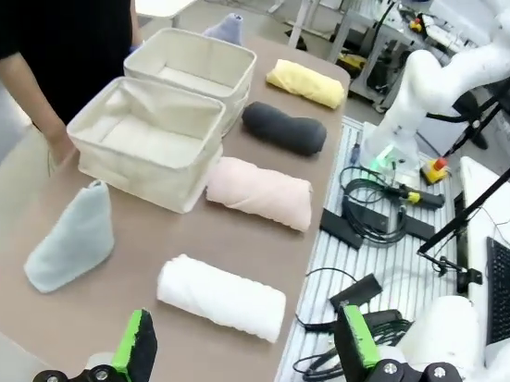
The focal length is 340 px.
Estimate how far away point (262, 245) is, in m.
0.678
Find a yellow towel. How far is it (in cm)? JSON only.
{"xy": [290, 76], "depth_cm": 89.5}
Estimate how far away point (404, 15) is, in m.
1.943
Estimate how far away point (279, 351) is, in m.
0.575
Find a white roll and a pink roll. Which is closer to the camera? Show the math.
White roll: pixel (207, 291), depth ≈ 53.8 cm
Pink roll: pixel (249, 189), depth ≈ 65.3 cm
Depths: 53.8 < 65.3
Closer to the camera: white roll
